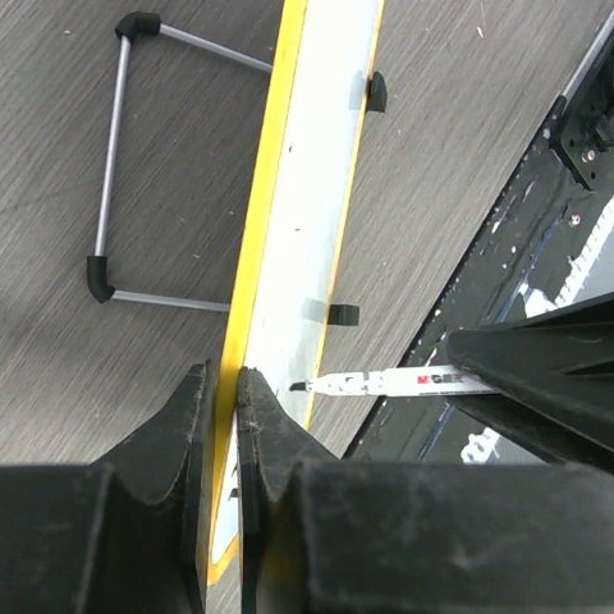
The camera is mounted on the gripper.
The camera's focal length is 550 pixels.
> For the thin grey rod near column 169, row 31 to end up at the marker near column 440, row 380, does it shift right or left?
Right
> Which way does the marker near column 440, row 380 need to move relative to the camera to reach the thin grey rod near column 169, row 31, farther or closer?
Farther
> in the picture, is the thin grey rod near column 169, row 31 down or up relative to the marker near column 440, row 380?
Up
